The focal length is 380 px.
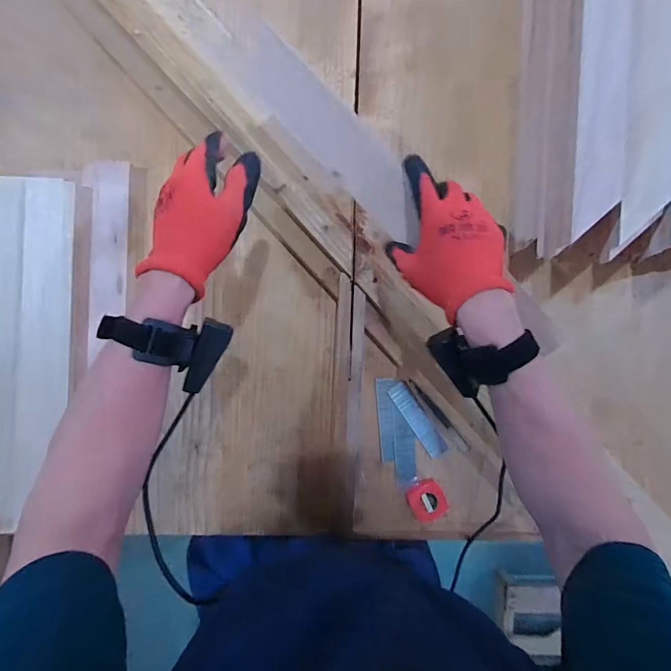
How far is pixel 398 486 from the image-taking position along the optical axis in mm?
533

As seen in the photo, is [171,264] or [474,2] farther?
[474,2]

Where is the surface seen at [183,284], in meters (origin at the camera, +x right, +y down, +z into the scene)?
(-0.128, -0.043, 0.324)

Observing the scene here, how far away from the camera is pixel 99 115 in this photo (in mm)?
531

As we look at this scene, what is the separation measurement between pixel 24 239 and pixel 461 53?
648 mm

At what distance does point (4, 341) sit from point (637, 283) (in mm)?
875

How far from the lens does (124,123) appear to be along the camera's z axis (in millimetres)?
527

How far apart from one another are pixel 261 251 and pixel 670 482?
670 millimetres

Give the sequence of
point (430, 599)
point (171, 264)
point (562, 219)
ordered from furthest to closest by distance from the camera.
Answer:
point (430, 599), point (562, 219), point (171, 264)

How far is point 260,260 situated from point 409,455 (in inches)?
13.43

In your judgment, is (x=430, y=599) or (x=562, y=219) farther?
(x=430, y=599)

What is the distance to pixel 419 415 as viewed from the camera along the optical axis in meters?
0.538

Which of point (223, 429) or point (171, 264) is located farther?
point (223, 429)

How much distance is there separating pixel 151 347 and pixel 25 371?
1.006 ft

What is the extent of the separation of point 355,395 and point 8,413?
1.471 ft

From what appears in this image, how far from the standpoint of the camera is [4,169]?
0.521 metres

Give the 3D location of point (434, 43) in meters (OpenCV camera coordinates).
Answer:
(0.143, -0.420, 0.553)

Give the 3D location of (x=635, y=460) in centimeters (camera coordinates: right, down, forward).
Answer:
(42.4, 17.6, 54.3)

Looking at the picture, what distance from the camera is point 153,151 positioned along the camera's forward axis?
522mm

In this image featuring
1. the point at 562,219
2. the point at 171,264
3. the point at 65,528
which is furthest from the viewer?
the point at 562,219

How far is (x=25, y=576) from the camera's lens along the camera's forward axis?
252 millimetres

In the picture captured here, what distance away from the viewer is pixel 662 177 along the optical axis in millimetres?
431

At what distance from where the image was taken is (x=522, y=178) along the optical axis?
52.5 centimetres
